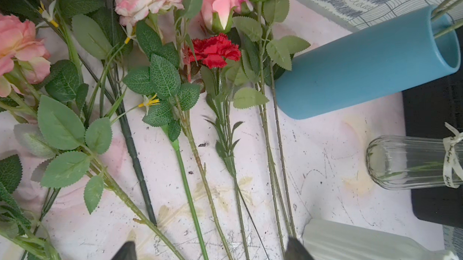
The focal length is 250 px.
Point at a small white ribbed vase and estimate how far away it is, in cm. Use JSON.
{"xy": [384, 256], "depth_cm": 29.8}
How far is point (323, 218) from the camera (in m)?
0.436
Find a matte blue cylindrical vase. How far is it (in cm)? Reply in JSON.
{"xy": [389, 58], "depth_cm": 27.3}
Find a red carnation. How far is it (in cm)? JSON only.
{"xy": [215, 48], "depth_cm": 30.6}
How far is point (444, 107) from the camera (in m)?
0.547
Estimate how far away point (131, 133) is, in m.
0.289
